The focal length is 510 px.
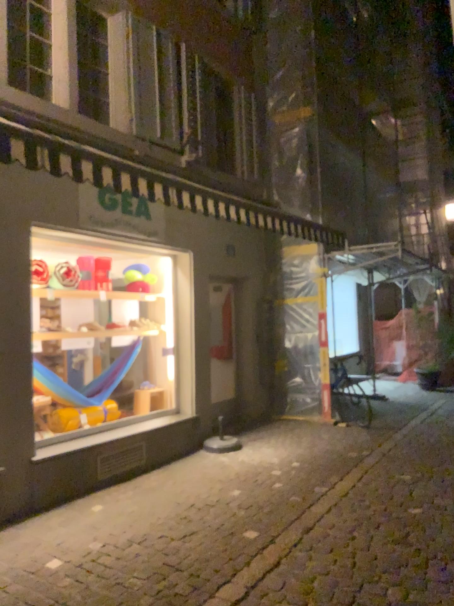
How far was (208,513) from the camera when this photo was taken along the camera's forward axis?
4.10 m

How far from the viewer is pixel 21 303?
4281mm

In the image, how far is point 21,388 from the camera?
4.23 m

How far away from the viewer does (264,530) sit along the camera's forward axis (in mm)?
3799

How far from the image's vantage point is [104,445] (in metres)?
4.84

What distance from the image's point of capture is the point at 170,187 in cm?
401

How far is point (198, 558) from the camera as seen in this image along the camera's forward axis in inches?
133

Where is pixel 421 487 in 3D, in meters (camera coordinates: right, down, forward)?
(1.72, 1.69, 4.49)

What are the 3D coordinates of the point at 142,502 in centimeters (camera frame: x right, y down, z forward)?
(-72, 176, 438)

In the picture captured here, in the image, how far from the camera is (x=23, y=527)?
3.88 metres

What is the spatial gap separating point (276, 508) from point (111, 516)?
134 centimetres

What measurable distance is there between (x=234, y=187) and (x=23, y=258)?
1.98 m

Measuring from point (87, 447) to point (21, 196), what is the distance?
2323 millimetres

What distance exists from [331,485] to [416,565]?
1.47 meters

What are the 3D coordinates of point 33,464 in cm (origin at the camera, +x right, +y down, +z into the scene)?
(-161, 139, 424)

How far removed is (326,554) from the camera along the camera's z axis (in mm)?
3416
